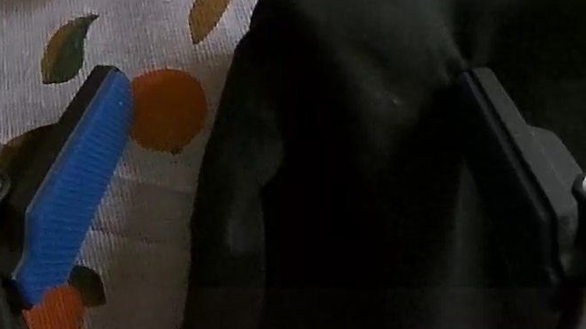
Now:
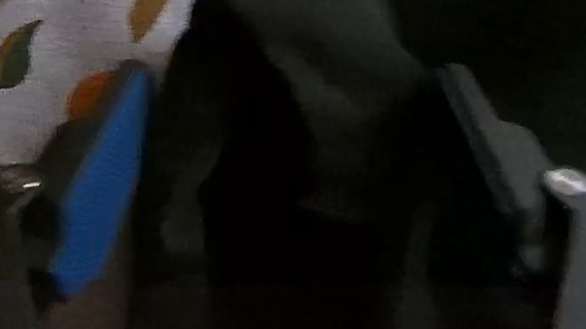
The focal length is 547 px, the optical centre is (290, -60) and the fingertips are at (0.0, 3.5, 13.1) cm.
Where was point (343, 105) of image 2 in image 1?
[400, 111]
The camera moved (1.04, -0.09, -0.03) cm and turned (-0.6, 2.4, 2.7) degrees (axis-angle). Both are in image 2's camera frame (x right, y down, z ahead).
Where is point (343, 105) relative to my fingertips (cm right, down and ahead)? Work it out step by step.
In image 1: (400, 111)
Lens distortion: too large to triangulate
Depth by eye ≈ 10.3 cm
Right of the camera = (x - centre x) · depth / focal length = (343 - 290) · 10.3 / 547 = 1.0 cm
Down from the camera = (y - centre y) · depth / focal length = (105 - (-60)) · 10.3 / 547 = 3.1 cm
From the fingertips = (right, down, depth) - fingertips = (1.0, 3.1, 10.3) - (0.0, 3.5, 13.1) = (1.0, -0.4, -2.8) cm
Is that point where the fingertips would close? maybe
